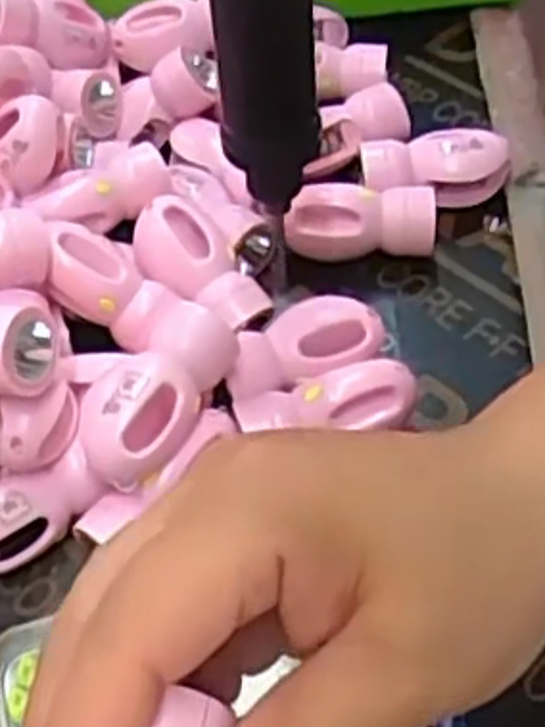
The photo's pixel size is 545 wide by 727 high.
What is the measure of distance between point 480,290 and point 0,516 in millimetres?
215

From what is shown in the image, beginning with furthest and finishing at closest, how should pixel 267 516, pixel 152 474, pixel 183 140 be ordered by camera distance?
pixel 183 140 > pixel 152 474 > pixel 267 516

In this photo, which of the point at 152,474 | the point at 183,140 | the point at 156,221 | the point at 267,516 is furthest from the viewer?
the point at 183,140

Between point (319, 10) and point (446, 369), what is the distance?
214 millimetres

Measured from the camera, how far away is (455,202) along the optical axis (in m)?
0.494

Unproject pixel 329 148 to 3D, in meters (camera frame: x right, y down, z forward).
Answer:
(0.026, -0.098, 0.506)

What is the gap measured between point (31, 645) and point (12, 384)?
3.43 inches

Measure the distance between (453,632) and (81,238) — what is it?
9.35 inches

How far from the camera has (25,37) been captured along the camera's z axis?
490 mm

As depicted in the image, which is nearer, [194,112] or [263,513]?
[263,513]

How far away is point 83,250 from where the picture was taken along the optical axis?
42.2cm

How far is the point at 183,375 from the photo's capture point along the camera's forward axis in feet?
1.244

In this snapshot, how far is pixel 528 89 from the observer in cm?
53.5

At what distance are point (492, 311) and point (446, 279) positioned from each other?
0.081 ft

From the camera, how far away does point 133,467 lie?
372mm

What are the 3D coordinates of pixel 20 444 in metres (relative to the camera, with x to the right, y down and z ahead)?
(-0.085, 0.027, 0.376)

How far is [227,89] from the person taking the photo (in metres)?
0.356

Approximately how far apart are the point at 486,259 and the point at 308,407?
127 millimetres

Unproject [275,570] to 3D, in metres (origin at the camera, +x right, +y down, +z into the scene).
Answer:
(0.000, 0.042, 0.231)

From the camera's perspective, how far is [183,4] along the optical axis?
519mm

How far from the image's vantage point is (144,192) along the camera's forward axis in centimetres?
45.4

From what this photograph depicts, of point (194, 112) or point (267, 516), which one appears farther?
point (194, 112)

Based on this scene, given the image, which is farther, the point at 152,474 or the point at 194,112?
the point at 194,112
